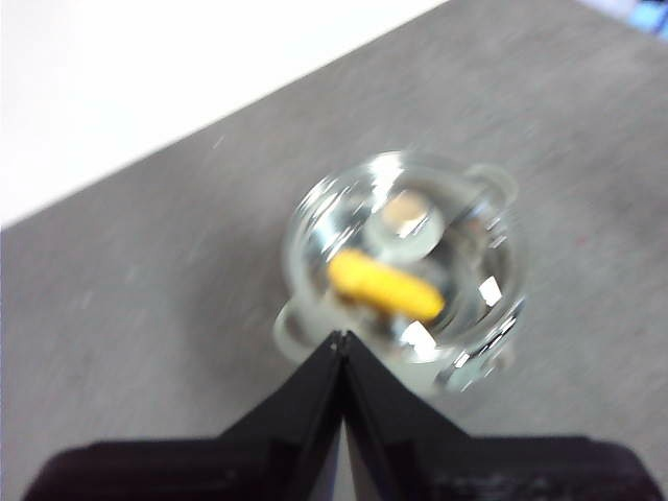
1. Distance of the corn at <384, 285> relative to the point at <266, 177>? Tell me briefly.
Around 29.9 cm, point to point.
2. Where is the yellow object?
The yellow object is inside the silver pot.
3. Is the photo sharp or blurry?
The photo is blurry, with soft edges throughout.
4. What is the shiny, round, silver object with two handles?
It is a metal pot.
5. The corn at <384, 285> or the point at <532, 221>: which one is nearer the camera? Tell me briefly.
Looks like the corn at <384, 285>.
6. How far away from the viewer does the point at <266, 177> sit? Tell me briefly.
Maybe 72.1 cm.
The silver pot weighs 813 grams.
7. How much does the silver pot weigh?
813 grams
